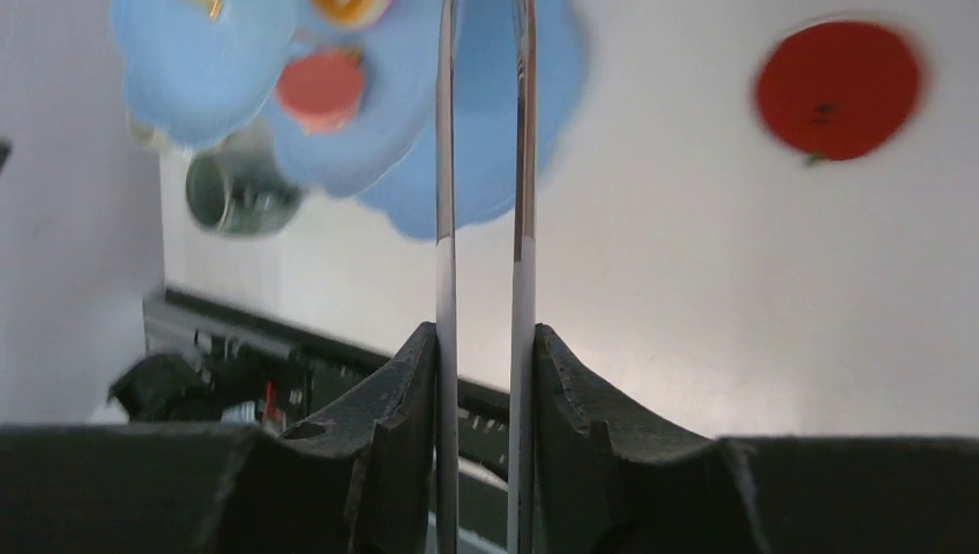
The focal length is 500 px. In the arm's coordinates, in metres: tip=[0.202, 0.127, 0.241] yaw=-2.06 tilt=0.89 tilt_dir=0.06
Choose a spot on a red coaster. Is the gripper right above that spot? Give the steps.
Red coaster: at (841, 80)
Spot straight below the gripper: (674, 254)
Error right in the picture ~ 0.087 m
Error up in the picture ~ 0.107 m
Picture right, in the arm's axes = (cos(yaw), sin(yaw)) = (cos(-2.06), sin(-2.06)) = (-0.470, -0.883)
Picture up, in the arm's axes = (-sin(yaw), cos(yaw)) = (0.883, -0.470)
Move = error right * picture right + error up * picture up = 0.087 * (-0.470, -0.883) + 0.107 * (0.883, -0.470) = (0.054, -0.127) m
New position = tip + move = (0.202, 0.127) + (0.054, -0.127) = (0.256, 0.000) m
Distance to move = sqrt(0.054**2 + (-0.127)**2) = 0.138 m
Lined up (within 0.02 m)? 0.138 >= 0.02, so no
